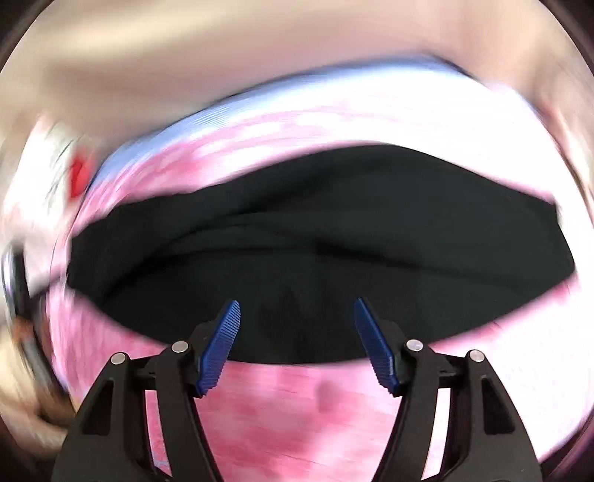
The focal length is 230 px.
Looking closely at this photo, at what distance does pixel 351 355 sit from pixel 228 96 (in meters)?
0.446

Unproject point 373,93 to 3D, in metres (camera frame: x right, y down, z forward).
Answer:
(0.127, -0.242, 0.301)

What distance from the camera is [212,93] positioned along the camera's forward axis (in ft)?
1.106

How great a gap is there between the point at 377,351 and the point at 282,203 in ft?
0.590

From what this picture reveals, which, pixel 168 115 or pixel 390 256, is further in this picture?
pixel 168 115

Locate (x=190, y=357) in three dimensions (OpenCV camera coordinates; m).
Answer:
(-0.038, 0.042, 0.069)

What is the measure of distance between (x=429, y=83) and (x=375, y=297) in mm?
370

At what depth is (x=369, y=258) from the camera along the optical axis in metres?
0.203

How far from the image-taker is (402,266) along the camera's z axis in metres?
0.194

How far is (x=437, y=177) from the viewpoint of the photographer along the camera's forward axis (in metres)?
0.216

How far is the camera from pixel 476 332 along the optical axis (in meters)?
0.148

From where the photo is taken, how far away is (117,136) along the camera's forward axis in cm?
43.6

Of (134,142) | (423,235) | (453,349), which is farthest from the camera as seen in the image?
(134,142)

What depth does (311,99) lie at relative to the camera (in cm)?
32.8

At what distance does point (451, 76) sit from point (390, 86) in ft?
0.452

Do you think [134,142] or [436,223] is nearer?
[436,223]

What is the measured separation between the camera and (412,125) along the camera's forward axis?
26.1cm
